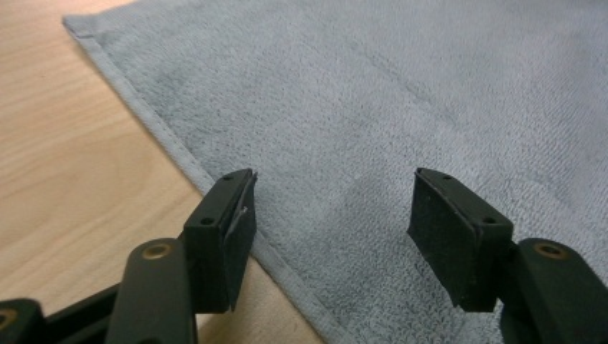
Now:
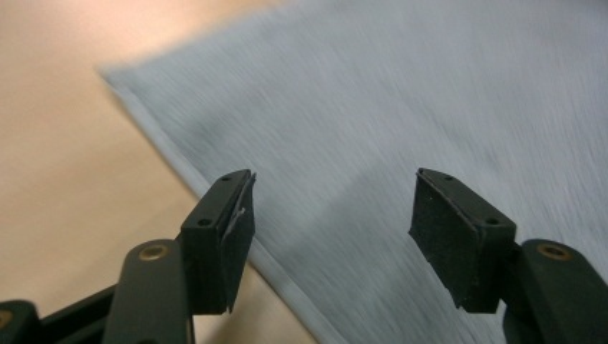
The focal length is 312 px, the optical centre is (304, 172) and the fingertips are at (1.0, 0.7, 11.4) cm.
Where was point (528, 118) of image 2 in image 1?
[496, 92]
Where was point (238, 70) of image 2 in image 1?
[208, 29]
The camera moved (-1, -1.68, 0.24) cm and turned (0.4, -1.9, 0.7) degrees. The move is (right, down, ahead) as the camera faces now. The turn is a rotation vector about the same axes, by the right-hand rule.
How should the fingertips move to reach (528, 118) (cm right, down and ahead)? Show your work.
Match in image 1: (496, 92)
Lens distortion: small
With the camera's turn undone = (496, 92) rotated by (-0.4, 1.9, -0.7) degrees = (509, 90)
Disparity in y = 90 − 118 = -28 px
Pixels from centre = 90 − 172 = -82 px
Depth = (focal length × move down − pixels from centre × move ahead) / disparity = (312 × (-1.68) − (-82) × 0.24) / (-28) = (-524.16 − (-19.68)) / (-28) = -504.48 / (-28) = 18.0 cm
Right of the camera ≈ 13.1 cm
Down from the camera ≈ -3.2 cm
Offset = (right, down, depth) − fingertips = (13.1, -3.2, 18.0) − (1.0, 0.7, 11.4) = (12.1, -3.9, 6.6) cm
Would closing now pinch that exact spot? no
